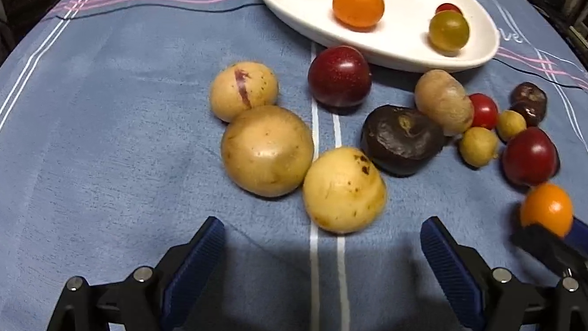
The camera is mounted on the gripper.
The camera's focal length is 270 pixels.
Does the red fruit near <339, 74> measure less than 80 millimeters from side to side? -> yes
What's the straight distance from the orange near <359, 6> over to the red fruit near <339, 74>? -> 87 millimeters
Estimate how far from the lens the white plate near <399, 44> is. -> 215 millimeters
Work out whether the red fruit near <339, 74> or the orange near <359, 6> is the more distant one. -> the orange
